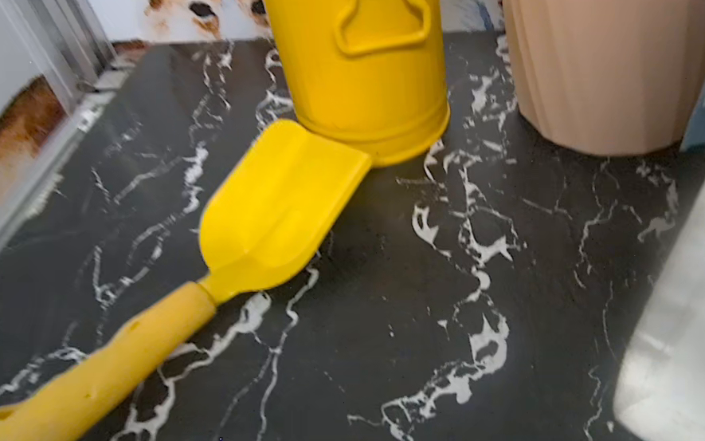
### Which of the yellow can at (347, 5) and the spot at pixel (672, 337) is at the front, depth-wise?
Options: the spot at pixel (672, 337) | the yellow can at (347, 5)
the spot at pixel (672, 337)

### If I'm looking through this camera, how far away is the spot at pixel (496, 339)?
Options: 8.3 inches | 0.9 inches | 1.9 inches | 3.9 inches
8.3 inches

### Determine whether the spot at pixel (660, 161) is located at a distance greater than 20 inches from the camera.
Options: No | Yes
No

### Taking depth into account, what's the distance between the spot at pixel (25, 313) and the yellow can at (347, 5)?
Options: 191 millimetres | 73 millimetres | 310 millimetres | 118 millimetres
191 millimetres

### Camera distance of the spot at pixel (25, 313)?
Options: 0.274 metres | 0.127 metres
0.274 metres

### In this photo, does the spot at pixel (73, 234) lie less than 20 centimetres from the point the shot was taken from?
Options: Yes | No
No

